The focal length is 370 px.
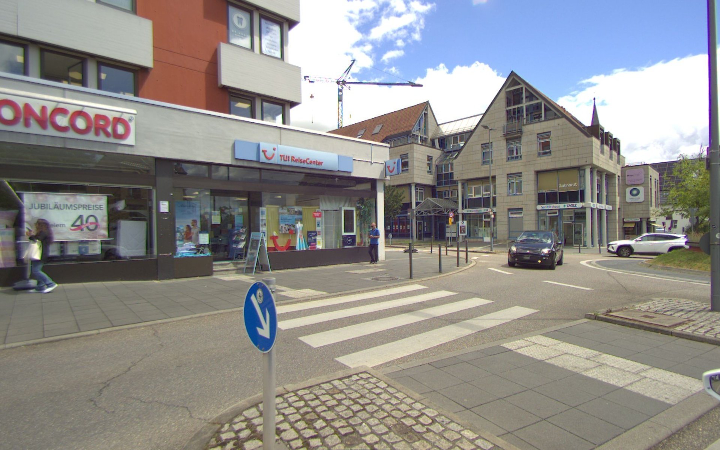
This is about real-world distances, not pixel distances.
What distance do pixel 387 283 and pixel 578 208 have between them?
36.2 m

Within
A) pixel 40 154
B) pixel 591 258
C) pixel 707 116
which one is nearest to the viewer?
pixel 707 116

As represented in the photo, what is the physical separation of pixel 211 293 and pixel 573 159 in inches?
1330

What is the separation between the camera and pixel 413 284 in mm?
9626

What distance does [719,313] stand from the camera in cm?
608

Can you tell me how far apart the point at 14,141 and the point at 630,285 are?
616 inches

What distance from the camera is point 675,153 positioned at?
38999mm

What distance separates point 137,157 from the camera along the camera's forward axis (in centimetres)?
1082

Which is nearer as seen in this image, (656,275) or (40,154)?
(40,154)

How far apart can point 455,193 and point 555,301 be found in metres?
37.4

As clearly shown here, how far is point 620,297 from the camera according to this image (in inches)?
319

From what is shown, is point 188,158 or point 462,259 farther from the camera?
point 462,259

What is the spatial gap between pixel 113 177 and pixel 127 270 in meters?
2.49

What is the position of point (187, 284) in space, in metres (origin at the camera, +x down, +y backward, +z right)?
(1.45, -9.76, -4.63)

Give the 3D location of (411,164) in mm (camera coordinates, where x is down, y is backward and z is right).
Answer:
(-6980, -42370, 5617)

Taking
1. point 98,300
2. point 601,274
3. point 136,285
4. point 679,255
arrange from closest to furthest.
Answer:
point 98,300 → point 136,285 → point 601,274 → point 679,255

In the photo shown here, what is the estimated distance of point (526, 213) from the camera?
35.7 m

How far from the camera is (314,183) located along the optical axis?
50.3 feet

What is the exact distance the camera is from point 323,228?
1579 centimetres

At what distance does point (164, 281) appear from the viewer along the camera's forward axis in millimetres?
10519

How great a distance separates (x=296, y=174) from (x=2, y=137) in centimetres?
845

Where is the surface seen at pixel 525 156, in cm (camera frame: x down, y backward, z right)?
(-662, -3572, 1576)

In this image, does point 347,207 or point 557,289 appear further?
point 347,207
